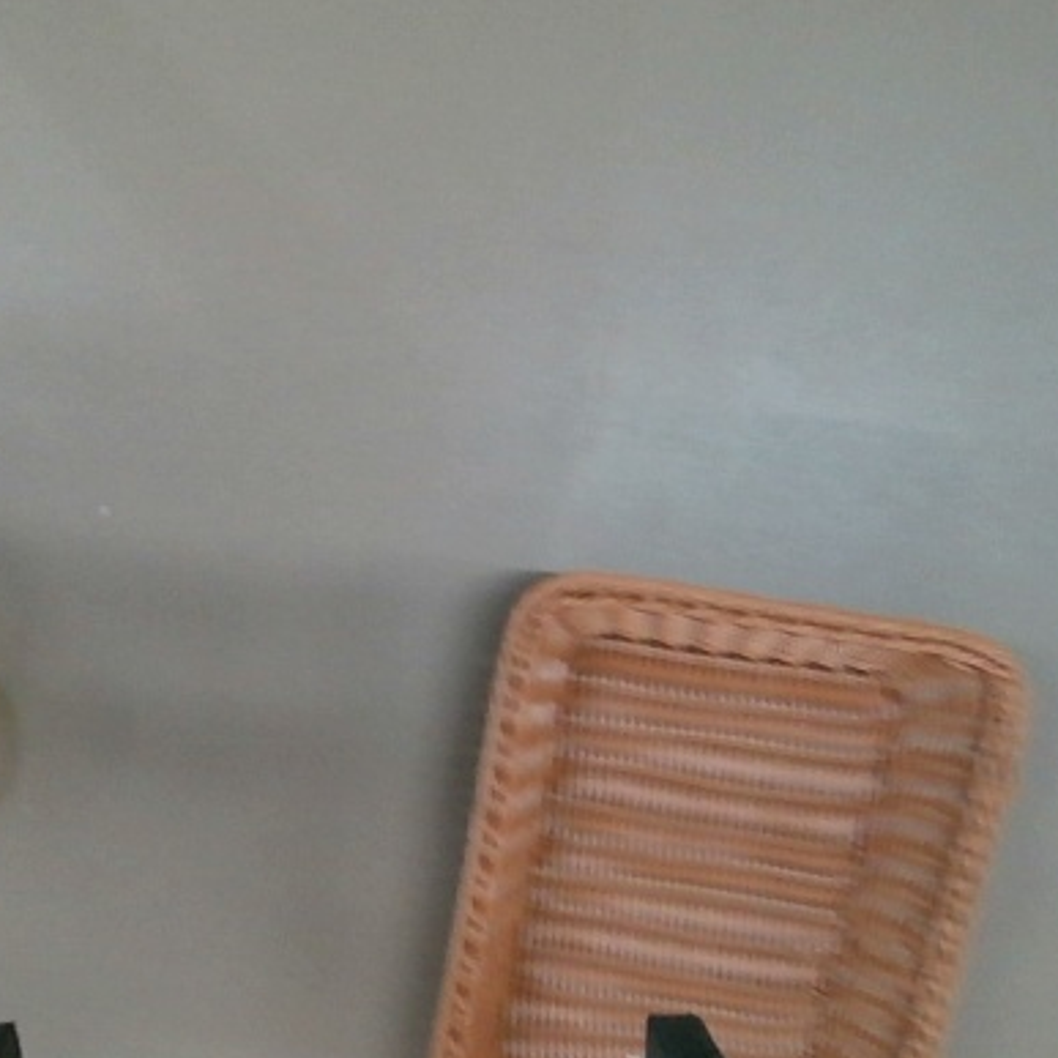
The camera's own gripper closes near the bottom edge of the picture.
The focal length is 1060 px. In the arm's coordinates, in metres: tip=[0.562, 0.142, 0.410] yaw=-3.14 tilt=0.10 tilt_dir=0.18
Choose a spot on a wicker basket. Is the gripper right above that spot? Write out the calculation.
Wicker basket: at (742, 796)
Where the gripper would land: (450, 666)
Offset right in the image ≈ 0.152 m
Offset up in the image ≈ -0.069 m
Image right, in the arm's axes = (cos(yaw), sin(yaw)) = (cos(-3.14), sin(-3.14)) = (-1.000, -0.002)
Image up, in the arm's axes = (-sin(yaw), cos(yaw)) = (0.002, -1.000)
Move = offset right × image right + offset up × image up = 0.152 × (-1.000, -0.002) + (-0.069) × (0.002, -1.000) = (-0.152, 0.069) m
New position = tip + move = (0.562, 0.142) + (-0.152, 0.069) = (0.410, 0.211) m
Distance to move = √((-0.152)² + 0.069²) = 0.167 m
Lined up (within 0.02 m)? 0.167 ≥ 0.02, so no
